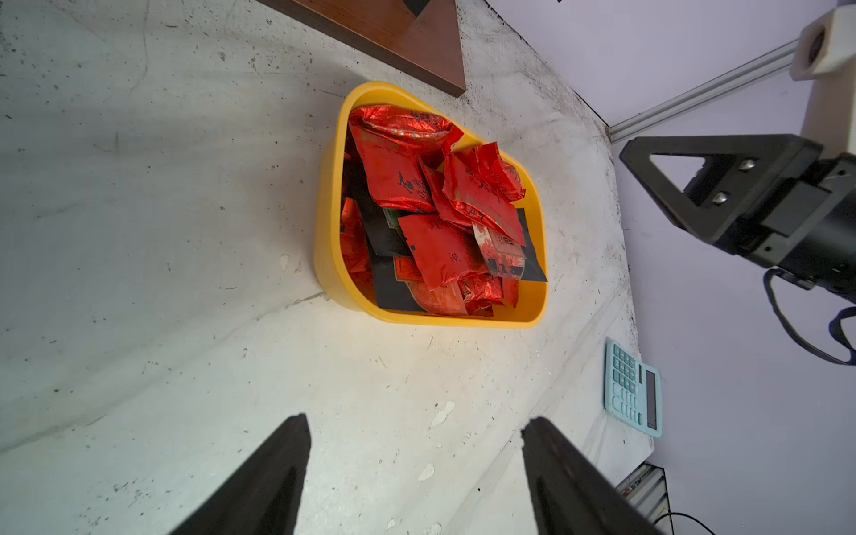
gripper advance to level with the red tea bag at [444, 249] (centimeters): 14
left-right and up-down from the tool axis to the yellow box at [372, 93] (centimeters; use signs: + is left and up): (3, 9)
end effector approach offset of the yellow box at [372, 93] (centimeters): 18
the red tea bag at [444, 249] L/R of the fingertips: right
